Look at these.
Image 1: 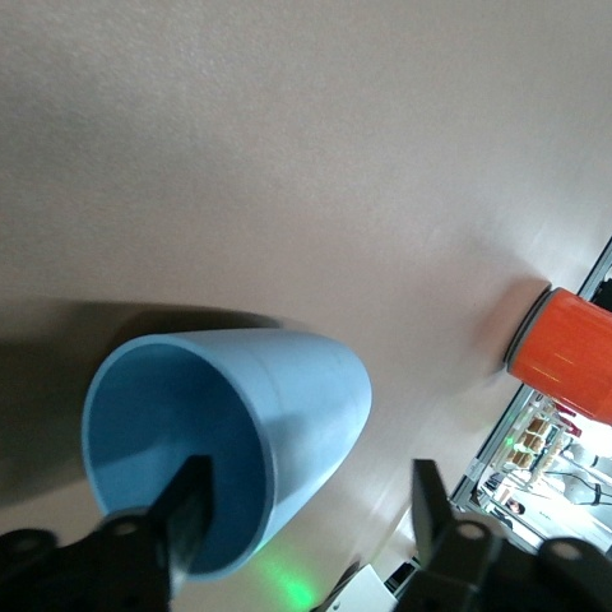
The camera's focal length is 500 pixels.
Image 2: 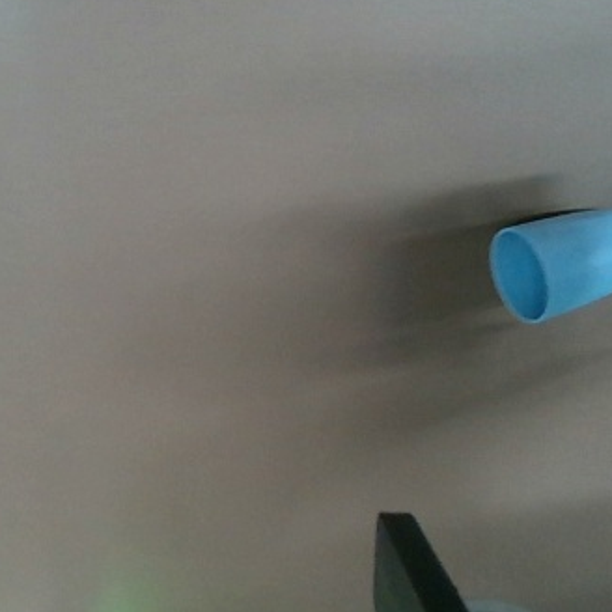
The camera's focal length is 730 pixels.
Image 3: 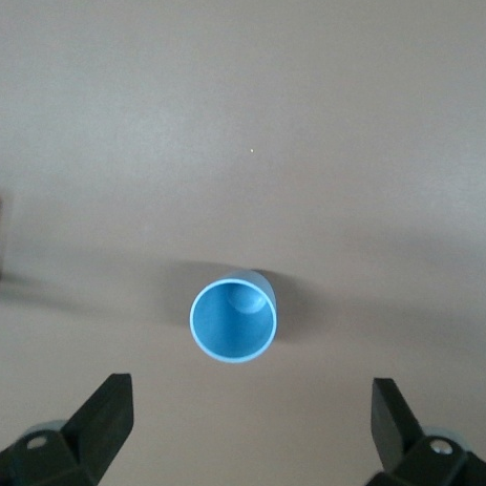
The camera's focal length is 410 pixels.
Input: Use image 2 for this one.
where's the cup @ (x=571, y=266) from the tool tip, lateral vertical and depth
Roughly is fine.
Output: Getting the fingertips onto the cup @ (x=571, y=266) requires moving 11 inches to the right, 2 inches up and 14 inches forward.
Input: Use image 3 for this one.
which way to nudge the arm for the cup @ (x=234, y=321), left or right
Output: With the gripper as reference, the cup @ (x=234, y=321) sits to the left.
